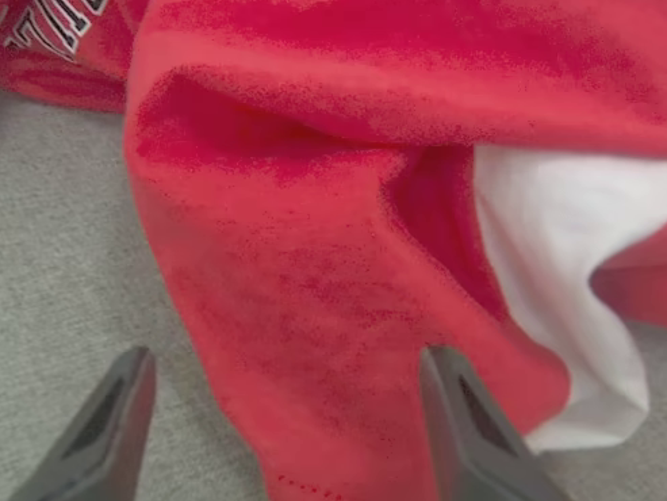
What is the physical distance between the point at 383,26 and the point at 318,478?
8.7 centimetres

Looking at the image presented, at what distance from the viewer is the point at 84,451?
0.260 ft

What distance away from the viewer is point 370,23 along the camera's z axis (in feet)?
0.440

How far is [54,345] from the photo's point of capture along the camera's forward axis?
5.48 inches

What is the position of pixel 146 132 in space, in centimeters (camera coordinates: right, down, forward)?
(-3.6, -2.2, 12.6)

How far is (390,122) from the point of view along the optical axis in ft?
0.404

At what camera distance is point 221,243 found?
11.5 cm

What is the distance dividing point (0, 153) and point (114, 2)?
0.056m

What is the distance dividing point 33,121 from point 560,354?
0.176m

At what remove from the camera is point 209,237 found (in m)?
0.116

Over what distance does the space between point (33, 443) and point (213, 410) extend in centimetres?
3.7

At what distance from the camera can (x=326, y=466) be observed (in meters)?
0.111

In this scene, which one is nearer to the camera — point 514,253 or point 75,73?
point 514,253

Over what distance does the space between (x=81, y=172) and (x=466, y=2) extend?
4.65 inches

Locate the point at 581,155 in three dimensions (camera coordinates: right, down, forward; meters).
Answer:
(0.044, -0.017, 0.123)

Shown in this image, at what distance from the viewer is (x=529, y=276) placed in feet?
0.404

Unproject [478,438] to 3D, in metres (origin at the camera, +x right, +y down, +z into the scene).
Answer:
(0.019, 0.025, 0.084)

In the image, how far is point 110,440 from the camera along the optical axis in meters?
0.081

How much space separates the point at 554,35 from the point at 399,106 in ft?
0.110

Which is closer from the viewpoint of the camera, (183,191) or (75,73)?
(183,191)
